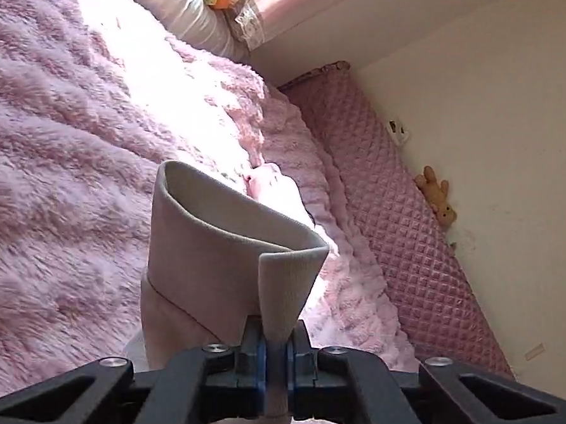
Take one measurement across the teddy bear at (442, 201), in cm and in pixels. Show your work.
Physical size ≈ 30.3 cm
Endpoints: (423, 168), (454, 221)
Size in the image = sqrt((454 - 423)^2 + (221 - 168)^2) = 61 px
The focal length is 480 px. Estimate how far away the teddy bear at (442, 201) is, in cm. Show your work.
Depth = focal length * physical size / size in the image = 480 * 30.3 / 61 = 238.4 cm
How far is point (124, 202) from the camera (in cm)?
50.2
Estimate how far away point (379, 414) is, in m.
0.076
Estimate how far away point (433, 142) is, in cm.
232.4
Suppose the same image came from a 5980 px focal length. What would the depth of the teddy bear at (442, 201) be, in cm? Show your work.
Depth = focal length * physical size / size in the image = 5980 * 30.3 / 61 = 2970.4 cm
